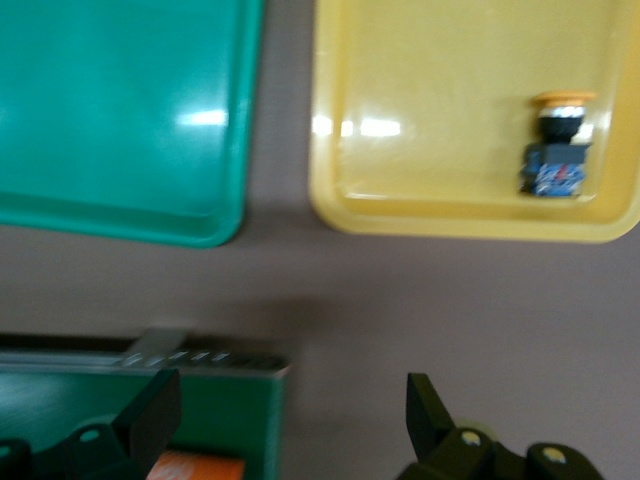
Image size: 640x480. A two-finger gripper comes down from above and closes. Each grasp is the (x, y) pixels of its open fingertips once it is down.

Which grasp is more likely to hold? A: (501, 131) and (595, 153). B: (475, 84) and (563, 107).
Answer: A

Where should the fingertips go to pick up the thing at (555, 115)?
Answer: [[505, 128], [591, 159]]

